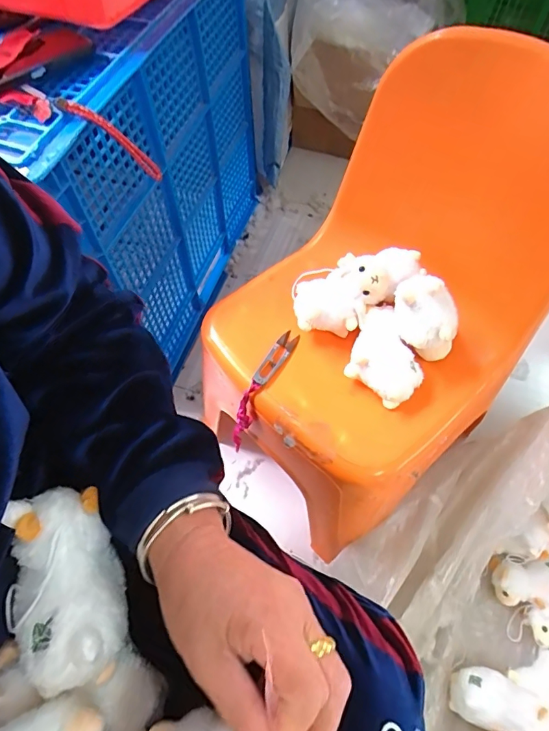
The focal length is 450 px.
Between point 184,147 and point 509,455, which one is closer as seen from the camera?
point 509,455

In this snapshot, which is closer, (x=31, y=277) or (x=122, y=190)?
(x=31, y=277)

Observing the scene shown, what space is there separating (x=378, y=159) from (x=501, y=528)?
0.555 m

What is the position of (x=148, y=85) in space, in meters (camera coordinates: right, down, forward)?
(-0.164, -0.368, 0.581)

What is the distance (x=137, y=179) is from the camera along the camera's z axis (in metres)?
0.610

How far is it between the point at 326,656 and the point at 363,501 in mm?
299

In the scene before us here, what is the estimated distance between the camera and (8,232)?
0.266 meters

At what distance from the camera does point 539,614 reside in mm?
662

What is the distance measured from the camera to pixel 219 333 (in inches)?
22.56

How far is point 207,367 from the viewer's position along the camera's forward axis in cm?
59.9

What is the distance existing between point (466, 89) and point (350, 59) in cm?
58.7

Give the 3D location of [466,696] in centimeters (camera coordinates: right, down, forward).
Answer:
(25.5, 43.9, 60.3)

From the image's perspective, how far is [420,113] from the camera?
557 millimetres

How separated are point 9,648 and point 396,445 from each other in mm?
383

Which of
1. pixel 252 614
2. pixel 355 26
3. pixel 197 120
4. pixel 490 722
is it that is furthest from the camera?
pixel 355 26

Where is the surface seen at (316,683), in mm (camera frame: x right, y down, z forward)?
(21, 157, 224)

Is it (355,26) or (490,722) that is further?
(355,26)

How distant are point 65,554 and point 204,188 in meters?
0.709

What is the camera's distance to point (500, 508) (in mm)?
606

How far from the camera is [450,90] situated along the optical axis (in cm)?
49.4

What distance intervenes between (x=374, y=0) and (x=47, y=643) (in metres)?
1.169

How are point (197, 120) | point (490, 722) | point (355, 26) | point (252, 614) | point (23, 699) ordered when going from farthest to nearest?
1. point (355, 26)
2. point (197, 120)
3. point (490, 722)
4. point (23, 699)
5. point (252, 614)

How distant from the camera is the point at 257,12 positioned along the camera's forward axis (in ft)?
2.529
